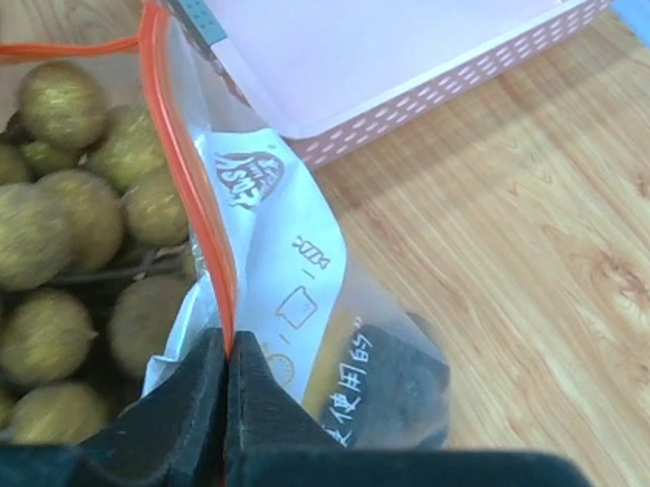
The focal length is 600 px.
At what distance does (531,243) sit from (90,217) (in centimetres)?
31.4

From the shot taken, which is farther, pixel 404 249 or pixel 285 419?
pixel 404 249

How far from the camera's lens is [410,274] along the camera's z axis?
366 millimetres

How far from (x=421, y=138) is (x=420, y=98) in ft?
0.163

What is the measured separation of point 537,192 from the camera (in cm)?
40.8

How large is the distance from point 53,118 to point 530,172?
1.100 feet

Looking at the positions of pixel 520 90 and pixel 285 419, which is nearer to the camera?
pixel 285 419

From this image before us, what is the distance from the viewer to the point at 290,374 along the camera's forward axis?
141mm

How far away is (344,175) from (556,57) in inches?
7.45

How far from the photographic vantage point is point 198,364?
0.114 m

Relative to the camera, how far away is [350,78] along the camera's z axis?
0.399 meters

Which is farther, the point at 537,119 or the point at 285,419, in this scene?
the point at 537,119

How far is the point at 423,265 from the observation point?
1.215 ft

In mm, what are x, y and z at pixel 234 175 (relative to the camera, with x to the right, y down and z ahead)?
(-24, -18, 156)

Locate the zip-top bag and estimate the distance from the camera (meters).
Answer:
(276, 241), 0.153 meters

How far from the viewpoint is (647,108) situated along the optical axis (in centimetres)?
45.3

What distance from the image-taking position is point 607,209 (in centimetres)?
41.6

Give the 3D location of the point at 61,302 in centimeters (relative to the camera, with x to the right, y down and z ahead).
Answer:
(-6.0, 1.3, 13.1)
